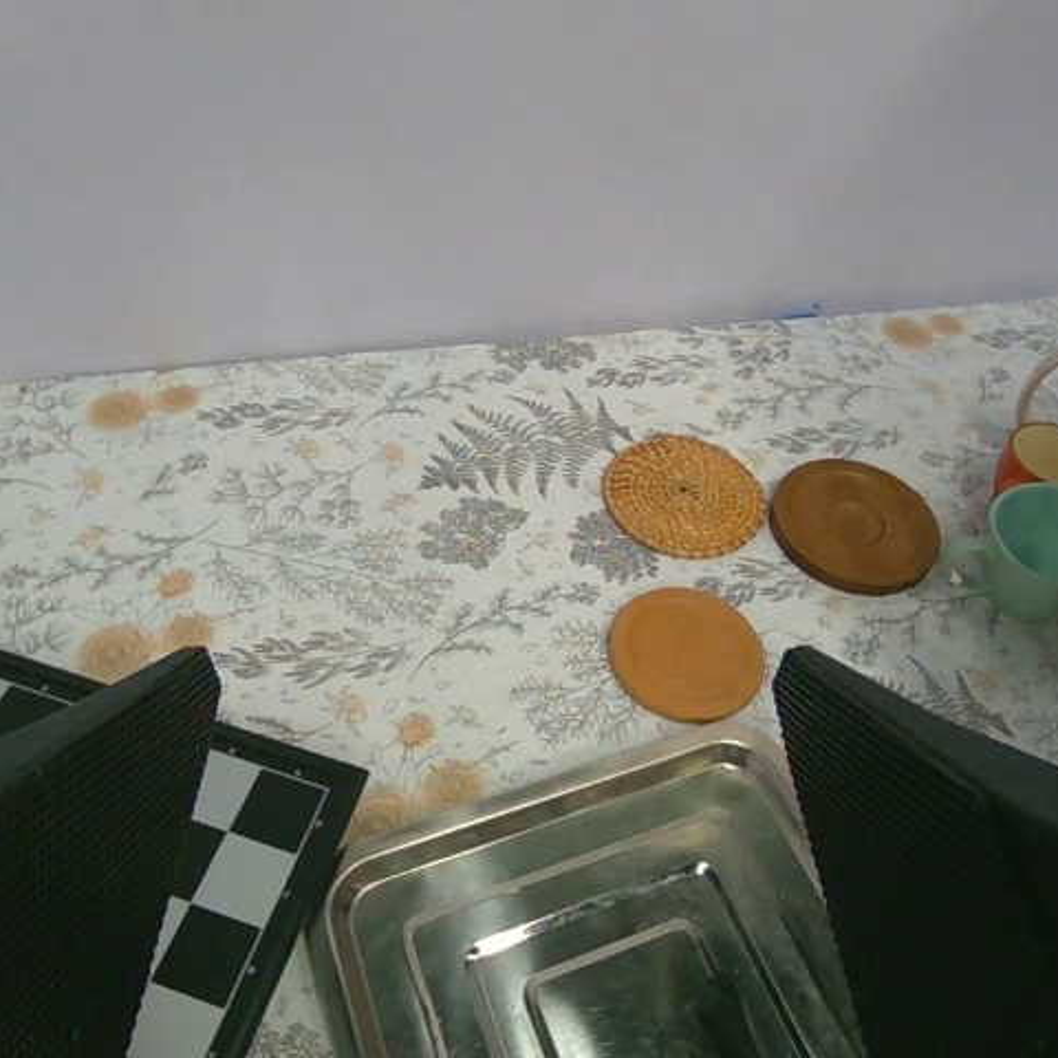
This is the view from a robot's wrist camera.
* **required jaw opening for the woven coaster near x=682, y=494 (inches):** 4.2
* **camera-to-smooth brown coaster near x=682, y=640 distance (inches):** 21.8
